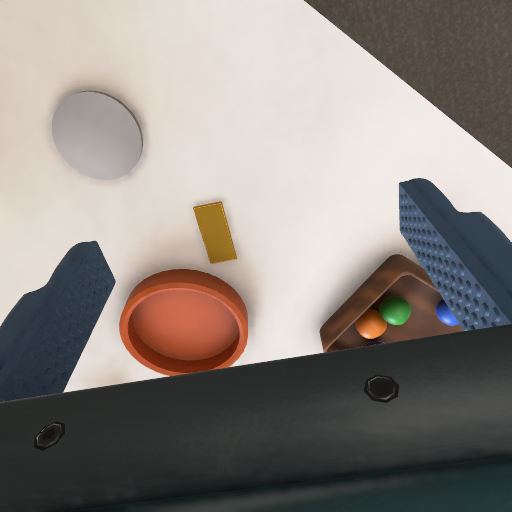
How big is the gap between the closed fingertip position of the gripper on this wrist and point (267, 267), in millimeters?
237

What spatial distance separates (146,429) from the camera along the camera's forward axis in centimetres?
6.0

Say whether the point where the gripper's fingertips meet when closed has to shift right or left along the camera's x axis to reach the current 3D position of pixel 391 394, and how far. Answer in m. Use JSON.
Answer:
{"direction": "right", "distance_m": 0.022}

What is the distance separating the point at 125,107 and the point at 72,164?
66 millimetres

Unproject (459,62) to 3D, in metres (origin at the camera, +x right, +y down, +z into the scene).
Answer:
(0.484, -0.460, 0.973)

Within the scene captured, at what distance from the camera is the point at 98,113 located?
1.008 feet

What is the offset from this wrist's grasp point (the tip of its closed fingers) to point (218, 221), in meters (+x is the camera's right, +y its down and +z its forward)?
(-0.030, -0.022, 0.206)

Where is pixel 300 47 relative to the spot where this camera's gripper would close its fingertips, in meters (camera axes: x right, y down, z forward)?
(0.035, -0.140, 0.137)

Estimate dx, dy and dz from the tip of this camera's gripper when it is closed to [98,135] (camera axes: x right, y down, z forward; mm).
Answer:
(-118, -85, 163)

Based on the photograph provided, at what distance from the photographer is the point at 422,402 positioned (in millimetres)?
55

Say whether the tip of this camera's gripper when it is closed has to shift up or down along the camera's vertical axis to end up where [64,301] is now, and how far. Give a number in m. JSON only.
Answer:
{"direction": "down", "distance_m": 0.022}

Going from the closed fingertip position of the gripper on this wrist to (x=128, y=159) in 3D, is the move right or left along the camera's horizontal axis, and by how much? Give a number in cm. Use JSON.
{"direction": "left", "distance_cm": 9.9}

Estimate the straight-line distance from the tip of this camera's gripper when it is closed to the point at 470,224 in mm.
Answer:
74

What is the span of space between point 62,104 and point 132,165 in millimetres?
65

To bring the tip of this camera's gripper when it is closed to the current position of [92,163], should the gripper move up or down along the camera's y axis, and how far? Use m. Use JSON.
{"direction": "up", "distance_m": 0.066}

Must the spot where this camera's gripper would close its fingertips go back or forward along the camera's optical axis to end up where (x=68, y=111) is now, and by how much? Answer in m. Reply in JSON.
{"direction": "forward", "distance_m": 0.154}

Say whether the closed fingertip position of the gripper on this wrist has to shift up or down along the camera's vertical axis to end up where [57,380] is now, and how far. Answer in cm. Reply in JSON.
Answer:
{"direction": "down", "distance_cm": 4.3}

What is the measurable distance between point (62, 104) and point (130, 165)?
6.4 centimetres

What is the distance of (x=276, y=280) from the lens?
1.302 feet

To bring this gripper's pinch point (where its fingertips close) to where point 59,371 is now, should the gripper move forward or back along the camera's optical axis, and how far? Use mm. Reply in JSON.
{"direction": "back", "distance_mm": 37}
